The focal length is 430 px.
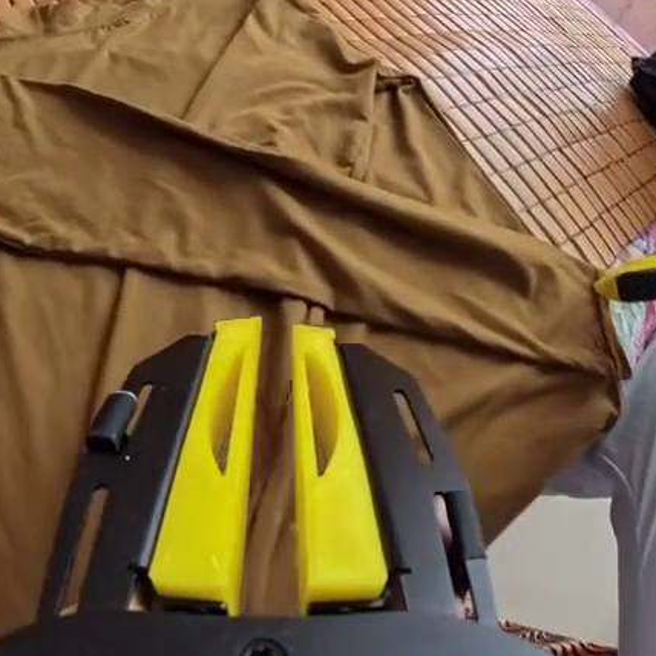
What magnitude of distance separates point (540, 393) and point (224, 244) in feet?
0.793

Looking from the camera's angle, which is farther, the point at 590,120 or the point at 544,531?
the point at 544,531

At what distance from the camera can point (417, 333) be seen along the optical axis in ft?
0.906

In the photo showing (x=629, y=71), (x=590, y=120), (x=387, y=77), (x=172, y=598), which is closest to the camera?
(x=172, y=598)

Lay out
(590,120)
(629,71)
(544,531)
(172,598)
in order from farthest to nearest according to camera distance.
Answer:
(544,531)
(629,71)
(590,120)
(172,598)

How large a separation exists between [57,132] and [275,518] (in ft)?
1.030

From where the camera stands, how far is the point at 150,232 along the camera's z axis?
253mm

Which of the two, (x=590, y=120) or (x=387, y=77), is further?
(x=590, y=120)

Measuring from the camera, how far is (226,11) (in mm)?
371

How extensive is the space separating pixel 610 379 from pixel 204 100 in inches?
16.14

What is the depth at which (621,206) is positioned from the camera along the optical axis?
42.1 cm

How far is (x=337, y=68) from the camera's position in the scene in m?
0.356

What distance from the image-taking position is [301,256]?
26.9 centimetres

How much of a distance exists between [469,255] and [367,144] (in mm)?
114

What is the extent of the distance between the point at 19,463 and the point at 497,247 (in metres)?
0.340

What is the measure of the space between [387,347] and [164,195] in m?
0.177

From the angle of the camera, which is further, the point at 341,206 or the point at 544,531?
the point at 544,531

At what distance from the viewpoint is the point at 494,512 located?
0.268 m

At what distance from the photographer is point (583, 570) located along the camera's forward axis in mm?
1153

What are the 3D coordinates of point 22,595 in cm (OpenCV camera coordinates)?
(-15.3, 14.0, 16.0)

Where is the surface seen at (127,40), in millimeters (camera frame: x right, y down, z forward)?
(-182, -272, 323)

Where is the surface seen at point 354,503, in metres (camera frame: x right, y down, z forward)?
(0.005, 0.032, 0.074)

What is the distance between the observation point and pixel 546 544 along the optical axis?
116.8 centimetres
